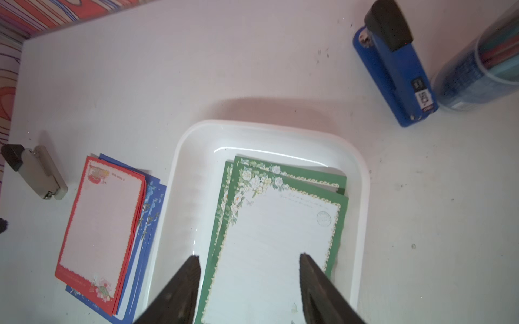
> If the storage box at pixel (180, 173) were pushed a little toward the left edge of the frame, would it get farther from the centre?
yes
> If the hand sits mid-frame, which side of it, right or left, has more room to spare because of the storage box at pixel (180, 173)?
right
